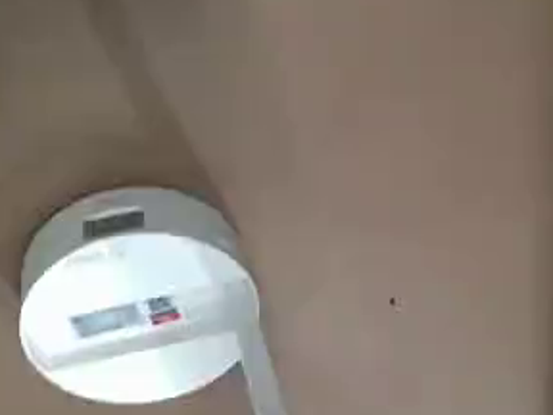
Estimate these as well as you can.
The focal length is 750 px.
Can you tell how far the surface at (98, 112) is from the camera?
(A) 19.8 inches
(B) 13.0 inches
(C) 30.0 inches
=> B
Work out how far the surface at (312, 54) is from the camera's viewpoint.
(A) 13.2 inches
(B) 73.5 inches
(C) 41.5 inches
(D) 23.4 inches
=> A
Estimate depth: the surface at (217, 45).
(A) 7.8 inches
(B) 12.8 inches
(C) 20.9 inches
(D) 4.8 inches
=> B
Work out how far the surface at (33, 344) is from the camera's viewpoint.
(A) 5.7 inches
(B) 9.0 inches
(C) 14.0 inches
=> C
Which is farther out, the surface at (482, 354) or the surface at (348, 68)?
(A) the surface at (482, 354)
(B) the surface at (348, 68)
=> A
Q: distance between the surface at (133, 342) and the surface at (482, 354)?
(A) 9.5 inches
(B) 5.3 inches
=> A
